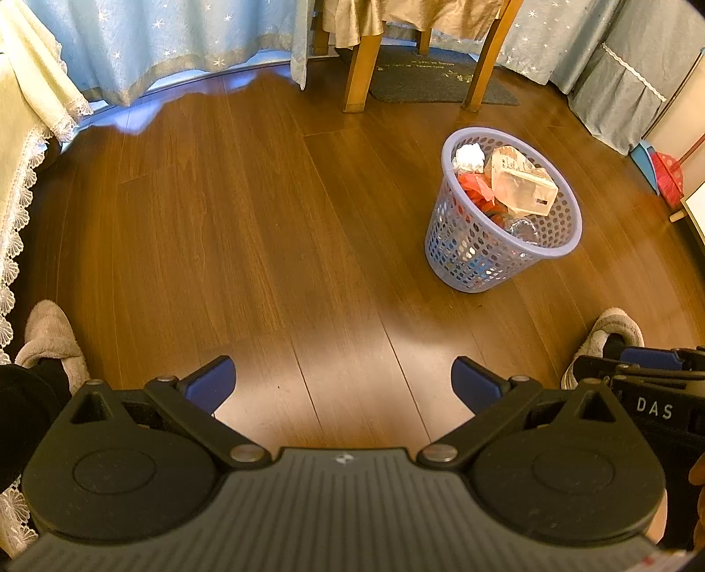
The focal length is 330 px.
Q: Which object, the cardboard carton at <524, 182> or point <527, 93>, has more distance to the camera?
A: point <527, 93>
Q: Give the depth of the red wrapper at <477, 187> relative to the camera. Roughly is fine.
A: 0.42m
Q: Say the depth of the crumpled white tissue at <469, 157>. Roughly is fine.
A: 0.44m
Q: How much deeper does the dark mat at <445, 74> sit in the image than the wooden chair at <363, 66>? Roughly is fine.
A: 0.31m
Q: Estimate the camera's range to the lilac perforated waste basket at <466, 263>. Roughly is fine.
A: 0.48m
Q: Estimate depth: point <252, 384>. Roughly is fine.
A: 0.45m
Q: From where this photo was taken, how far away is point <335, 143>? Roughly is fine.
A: 0.69m
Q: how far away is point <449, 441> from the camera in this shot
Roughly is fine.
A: 0.06m
